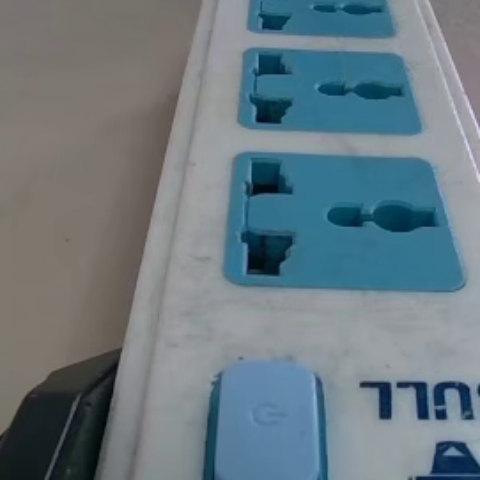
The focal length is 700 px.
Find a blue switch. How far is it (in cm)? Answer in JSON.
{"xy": [266, 454], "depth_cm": 7.1}
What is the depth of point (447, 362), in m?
0.084
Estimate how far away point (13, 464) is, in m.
0.068
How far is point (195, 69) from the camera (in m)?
0.145
